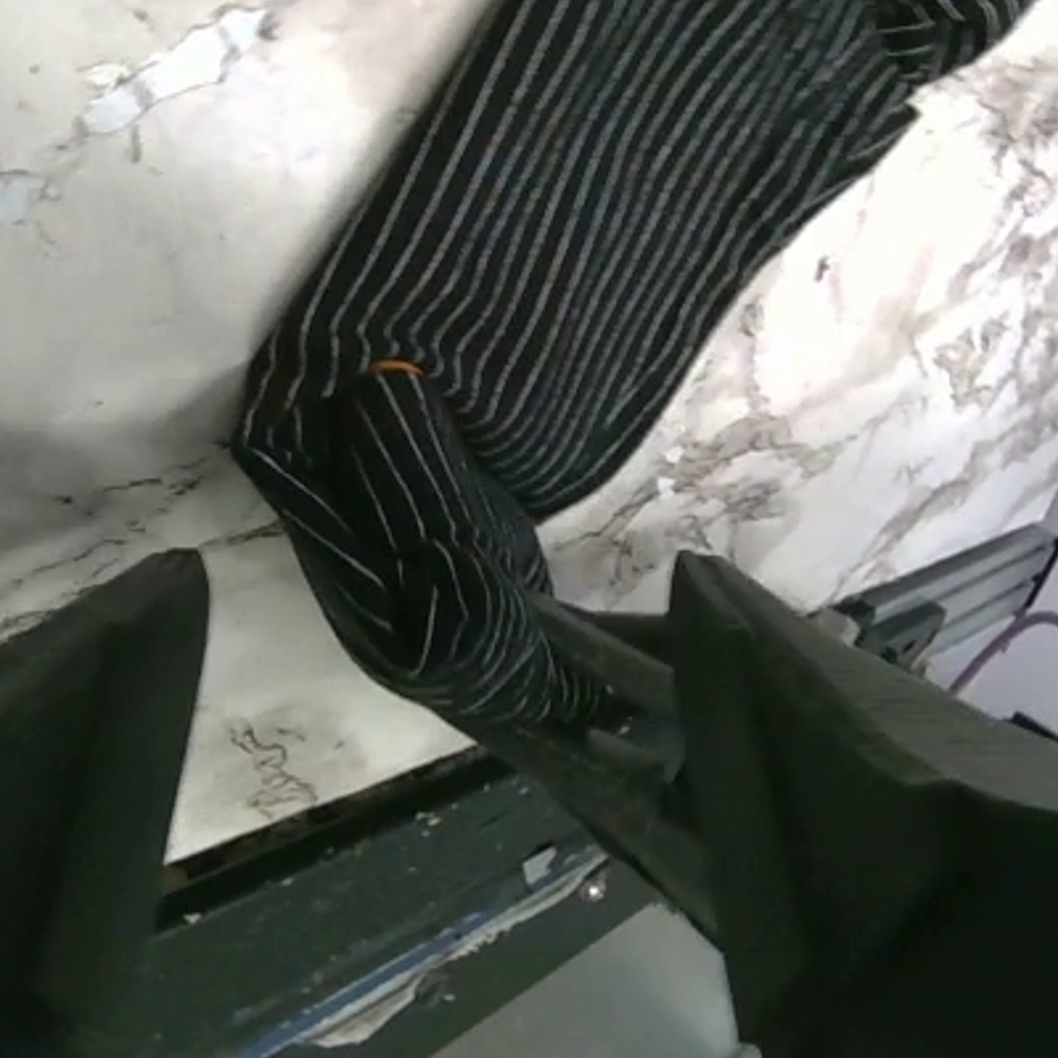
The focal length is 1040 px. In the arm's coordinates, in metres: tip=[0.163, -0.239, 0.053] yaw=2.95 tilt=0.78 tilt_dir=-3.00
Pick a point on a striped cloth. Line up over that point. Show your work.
Striped cloth: at (712, 48)
Where the gripper would land: (319, 486)
Offset right in the picture ≈ 0.092 m
Offset up in the picture ≈ 0.050 m
Picture right, in the arm's axes = (cos(yaw), sin(yaw)) = (cos(2.95), sin(2.95)) = (-0.982, 0.190)
Picture up, in the arm's axes = (-sin(yaw), cos(yaw)) = (-0.190, -0.982)
Move = offset right · picture right + offset up · picture up = 0.092 · (-0.982, 0.190) + 0.050 · (-0.190, -0.982) = (-0.100, -0.032) m
New position = tip + move = (0.163, -0.239) + (-0.100, -0.032) = (0.063, -0.271) m
Length of the move = √((-0.100)² + (-0.032)²) = 0.105 m
Already lined up (within 0.02 m)? 0.105 ≥ 0.02, so no
